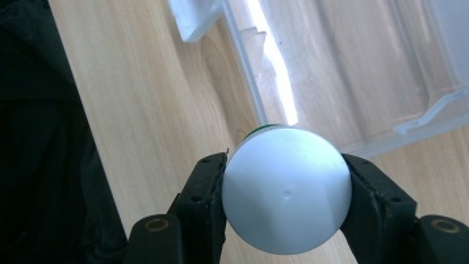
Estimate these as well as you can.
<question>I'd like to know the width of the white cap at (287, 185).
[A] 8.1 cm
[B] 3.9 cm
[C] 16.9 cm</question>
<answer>B</answer>
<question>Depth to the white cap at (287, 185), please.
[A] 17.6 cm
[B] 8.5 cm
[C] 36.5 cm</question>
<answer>B</answer>
